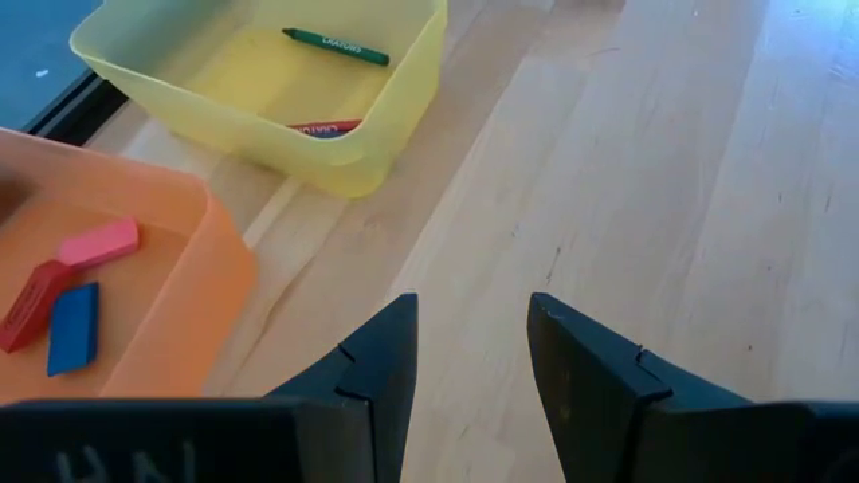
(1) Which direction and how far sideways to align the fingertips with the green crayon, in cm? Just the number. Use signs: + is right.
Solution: -10.8
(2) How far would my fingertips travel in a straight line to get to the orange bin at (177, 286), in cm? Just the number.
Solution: 14.2
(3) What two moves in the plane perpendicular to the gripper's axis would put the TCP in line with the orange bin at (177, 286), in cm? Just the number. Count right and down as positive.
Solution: [-12.0, 2.4]
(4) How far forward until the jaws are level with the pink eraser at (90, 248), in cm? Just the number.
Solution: 14.0
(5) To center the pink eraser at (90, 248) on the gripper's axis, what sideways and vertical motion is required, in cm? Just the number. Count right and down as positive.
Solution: [-21.2, 3.2]
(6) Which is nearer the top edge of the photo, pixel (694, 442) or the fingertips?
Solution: the fingertips
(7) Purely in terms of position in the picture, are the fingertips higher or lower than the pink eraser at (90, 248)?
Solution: lower
